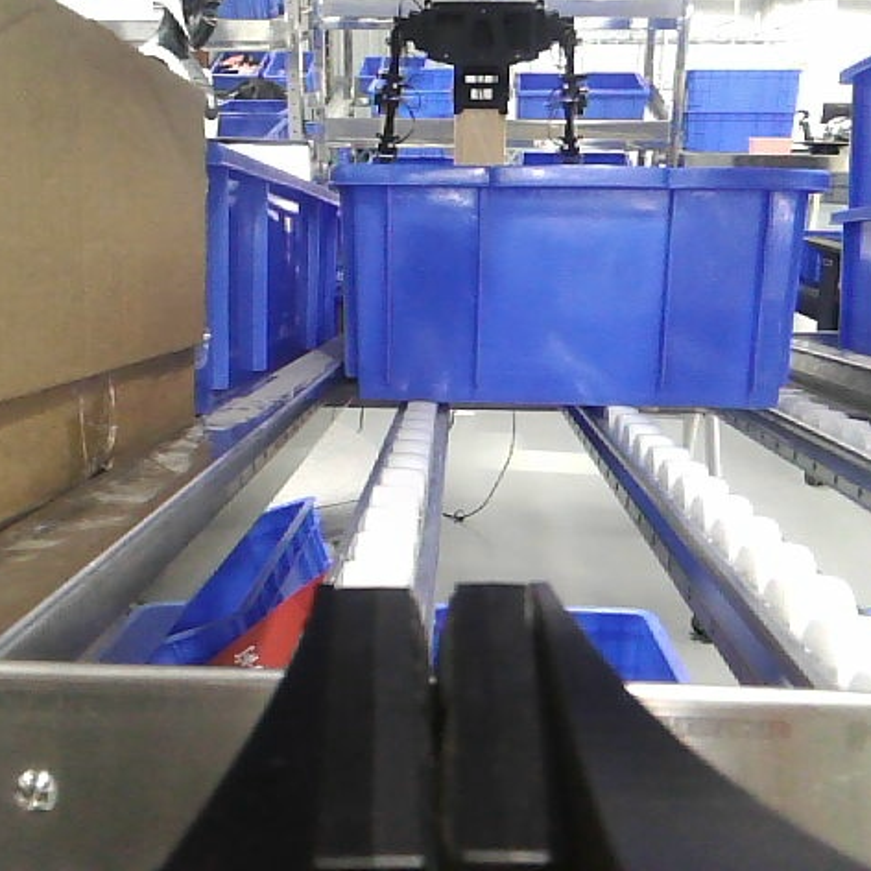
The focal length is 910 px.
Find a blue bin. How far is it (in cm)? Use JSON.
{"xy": [572, 262], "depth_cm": 65.5}
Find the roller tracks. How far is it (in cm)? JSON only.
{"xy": [397, 486], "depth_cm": 42.2}
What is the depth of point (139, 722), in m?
0.203
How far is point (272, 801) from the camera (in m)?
0.076
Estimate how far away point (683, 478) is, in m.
0.474
